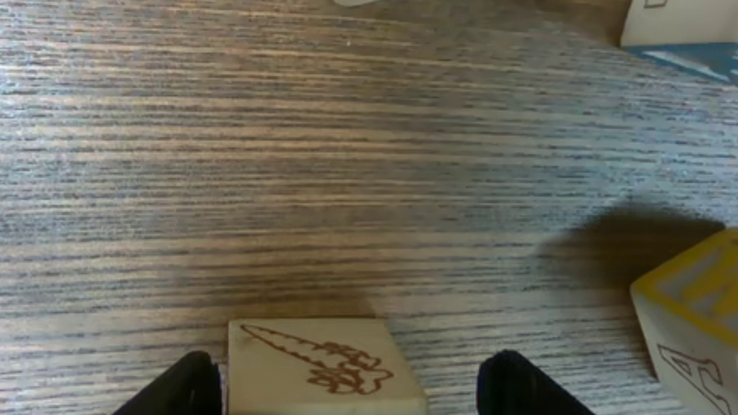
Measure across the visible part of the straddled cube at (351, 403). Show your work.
Physical span ≈ 2.9 cm
Opposite edges: (225, 403), (425, 403)
Apparent span = 425 − 225 = 200 px
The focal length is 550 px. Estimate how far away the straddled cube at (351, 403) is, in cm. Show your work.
Depth = focal length × physical span / apparent span = 550 × 2.9 / 200 = 8.0 cm
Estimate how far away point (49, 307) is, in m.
0.100
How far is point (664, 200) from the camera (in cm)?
12.3
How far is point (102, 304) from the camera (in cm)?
10.1
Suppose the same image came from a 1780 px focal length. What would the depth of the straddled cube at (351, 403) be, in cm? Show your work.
Depth = focal length × physical span / apparent span = 1780 × 2.9 / 200 = 25.8 cm
